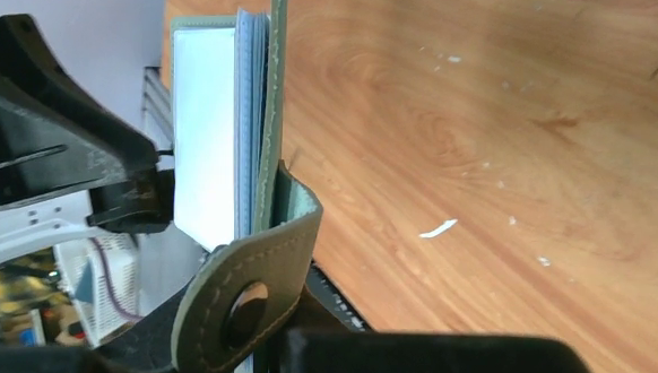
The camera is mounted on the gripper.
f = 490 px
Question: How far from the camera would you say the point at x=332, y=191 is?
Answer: 41.2 centimetres.

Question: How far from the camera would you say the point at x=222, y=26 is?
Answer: 19.1 centimetres.

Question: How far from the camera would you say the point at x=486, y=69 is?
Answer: 28.4 centimetres.

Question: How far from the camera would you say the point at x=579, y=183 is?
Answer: 25.0 centimetres.

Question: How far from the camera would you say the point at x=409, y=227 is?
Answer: 34.6 centimetres.

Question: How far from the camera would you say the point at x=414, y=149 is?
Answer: 33.4 centimetres.

